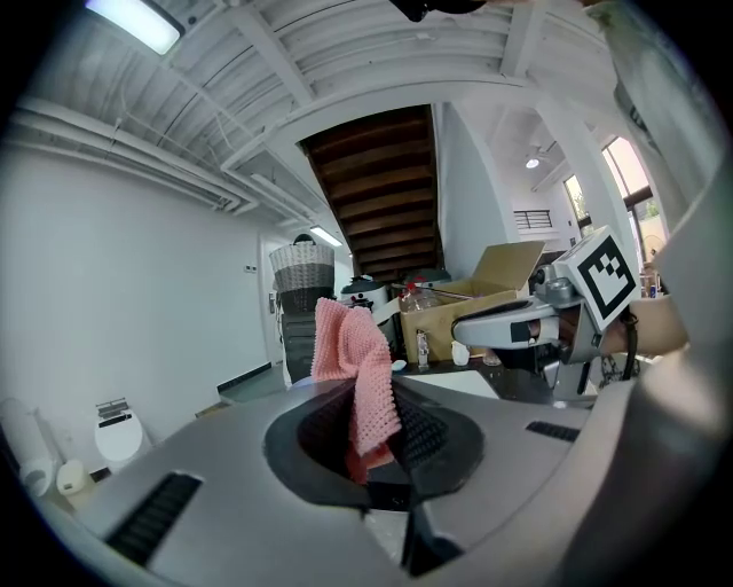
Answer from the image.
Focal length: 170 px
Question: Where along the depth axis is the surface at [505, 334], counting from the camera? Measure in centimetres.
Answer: 13.3cm.

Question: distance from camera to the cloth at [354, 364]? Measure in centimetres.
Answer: 11.0cm.

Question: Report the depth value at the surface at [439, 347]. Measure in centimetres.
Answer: 74.2cm.

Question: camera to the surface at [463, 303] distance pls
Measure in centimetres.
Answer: 69.0cm.

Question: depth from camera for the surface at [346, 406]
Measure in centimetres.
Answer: 8.9cm.

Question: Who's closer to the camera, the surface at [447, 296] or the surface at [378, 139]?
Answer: The surface at [447, 296].

